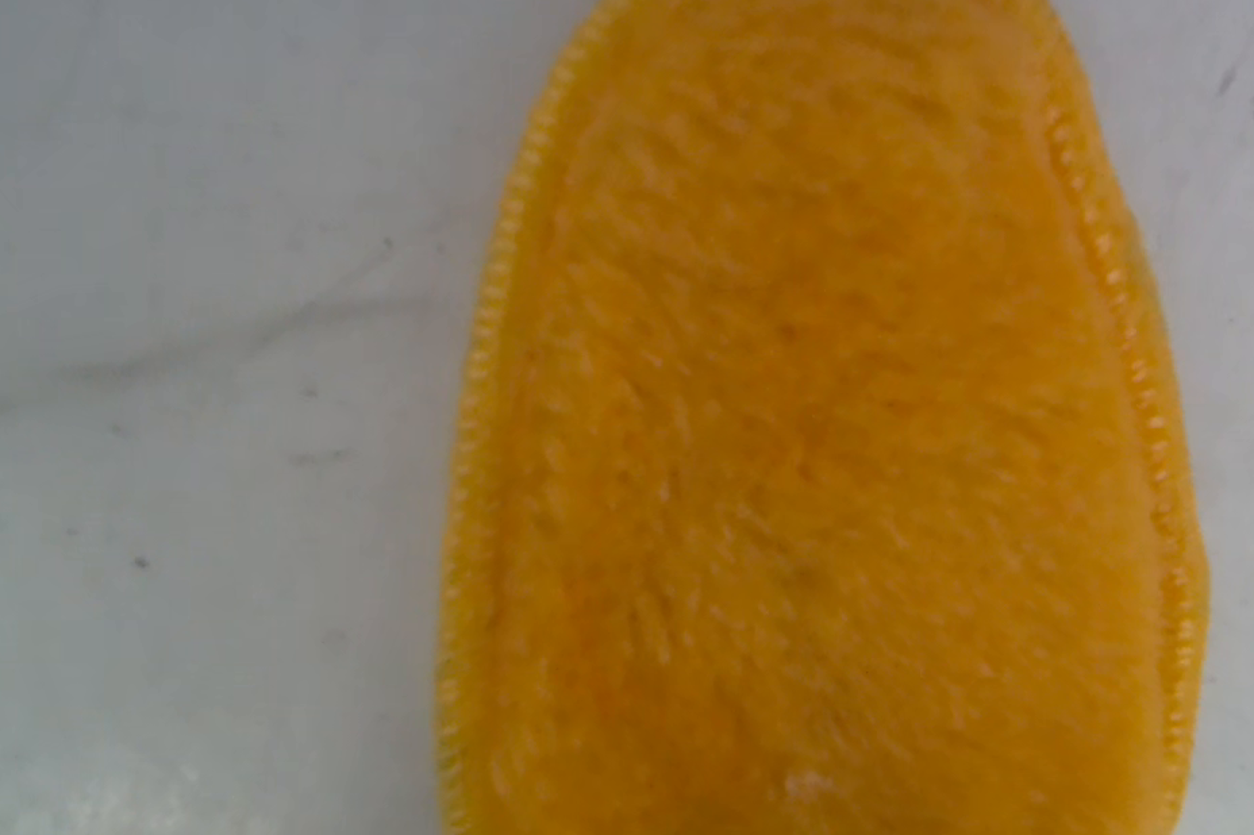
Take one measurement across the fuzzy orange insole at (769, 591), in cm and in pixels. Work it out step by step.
Actual span: about 7.9 cm
Edges: (445, 591), (1204, 591)
Span in pixels = 1204 - 445 = 759 px
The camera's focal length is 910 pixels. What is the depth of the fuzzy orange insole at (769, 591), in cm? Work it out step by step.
Distance = focal length * actual span / span in pixels = 910 * 7.9 / 759 = 9.5 cm
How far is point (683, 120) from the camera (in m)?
0.081
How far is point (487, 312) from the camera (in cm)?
8.0
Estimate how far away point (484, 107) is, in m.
0.079
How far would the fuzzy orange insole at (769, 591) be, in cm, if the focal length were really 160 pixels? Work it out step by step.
Distance = focal length * actual span / span in pixels = 160 * 7.9 / 759 = 1.7 cm
